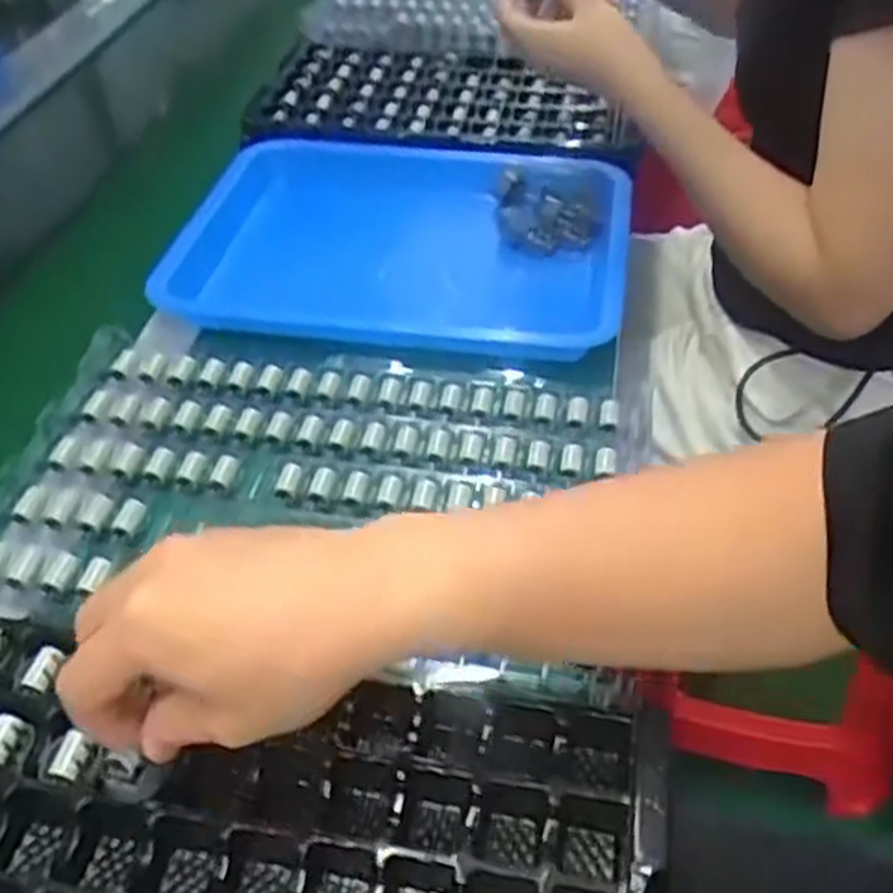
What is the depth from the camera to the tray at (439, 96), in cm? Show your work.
Edges: (243, 116), (640, 141)
Actual size parallel to the image plane ≈ 37.0 cm
Size in the image = √((640 - 243)² + (141 - 116)²) = 398 px
Focal length ≈ 950 px
Distance = focal length × actual size / size in the image = 950 × 37.0 / 398 = 88.3 cm
